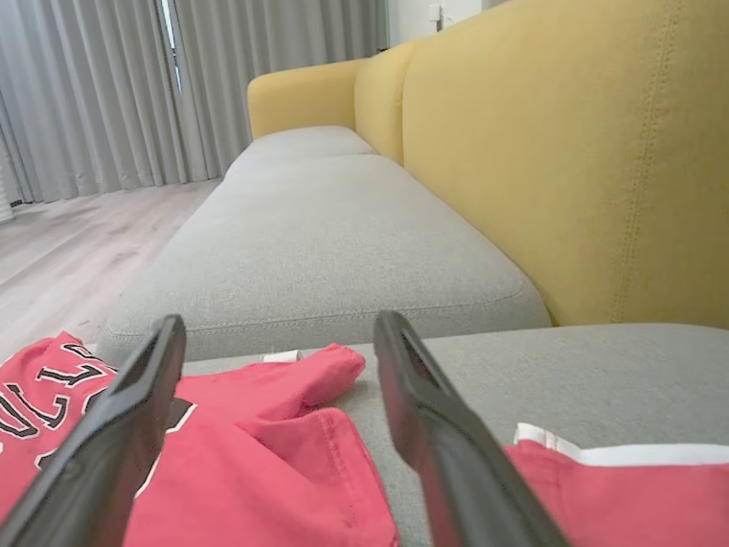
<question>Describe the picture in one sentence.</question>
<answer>Two dark gripper fingers reach over red clothing lying on a sofa with grey seat cushions and a yellow backrest, with grey curtains and a pale wood-look floor behind.</answer>
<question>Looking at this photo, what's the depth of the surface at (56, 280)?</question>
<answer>1.68 meters</answer>
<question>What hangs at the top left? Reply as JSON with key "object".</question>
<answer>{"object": "grey curtains"}</answer>
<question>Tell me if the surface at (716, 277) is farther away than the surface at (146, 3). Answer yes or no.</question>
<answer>no</answer>
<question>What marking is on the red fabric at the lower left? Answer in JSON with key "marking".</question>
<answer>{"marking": "black letters with white outlines"}</answer>
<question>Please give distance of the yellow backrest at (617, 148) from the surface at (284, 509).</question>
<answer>0.47 meters</answer>
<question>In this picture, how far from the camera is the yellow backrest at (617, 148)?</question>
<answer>0.51 meters</answer>
